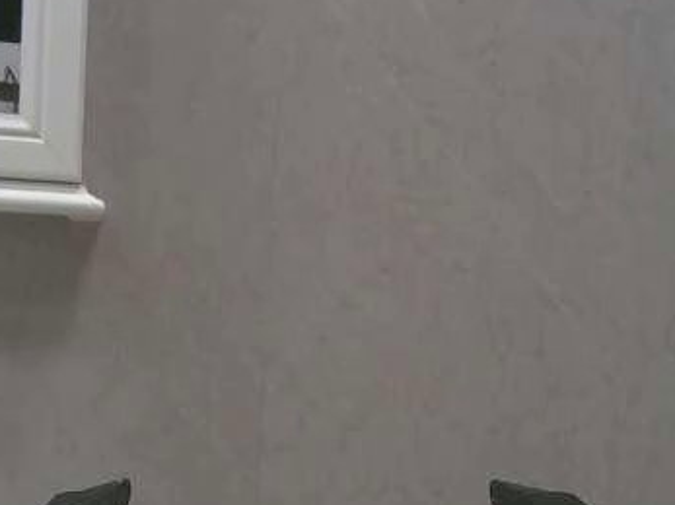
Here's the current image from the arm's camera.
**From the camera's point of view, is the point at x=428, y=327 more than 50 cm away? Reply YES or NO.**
YES.

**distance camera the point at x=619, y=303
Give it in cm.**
88.2

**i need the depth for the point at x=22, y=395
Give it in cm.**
68.5

